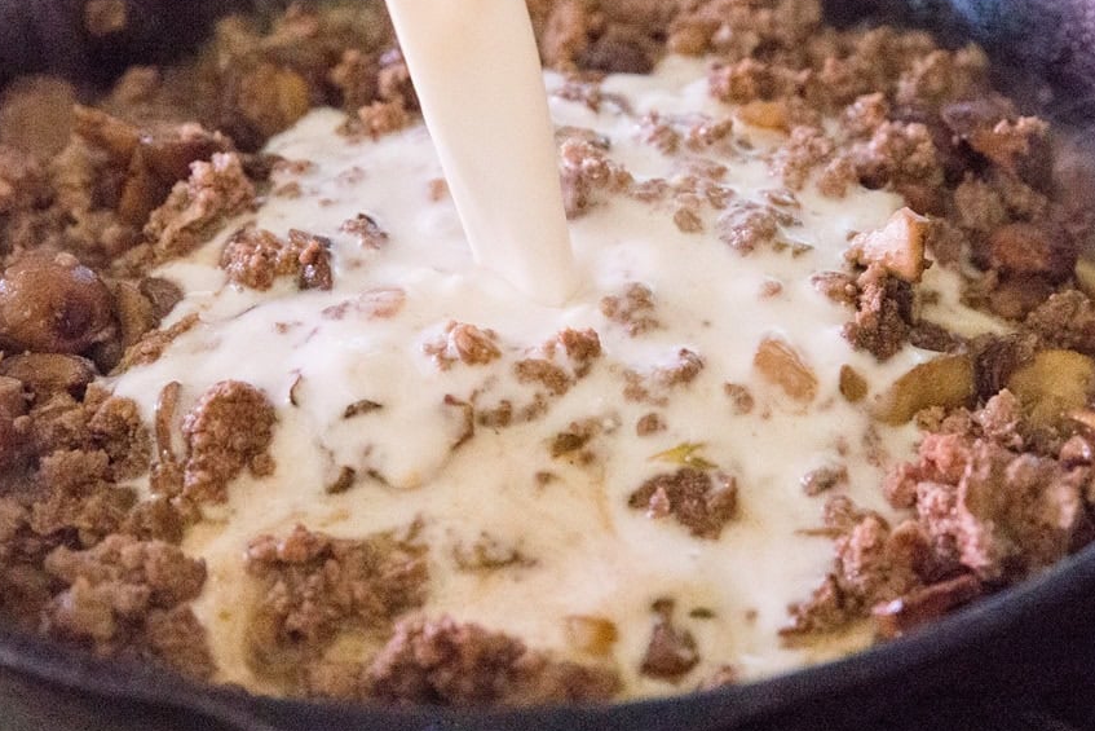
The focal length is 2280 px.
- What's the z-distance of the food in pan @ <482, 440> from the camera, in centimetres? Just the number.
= 37.7
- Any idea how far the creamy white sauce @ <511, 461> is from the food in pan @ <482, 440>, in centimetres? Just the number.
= 0.6
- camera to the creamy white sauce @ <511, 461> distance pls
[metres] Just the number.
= 0.375
